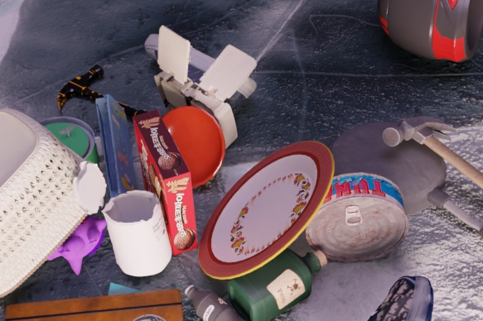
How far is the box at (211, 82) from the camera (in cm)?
117.4
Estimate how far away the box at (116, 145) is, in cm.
115.0
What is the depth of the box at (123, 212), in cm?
101.3
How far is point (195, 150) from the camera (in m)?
1.129
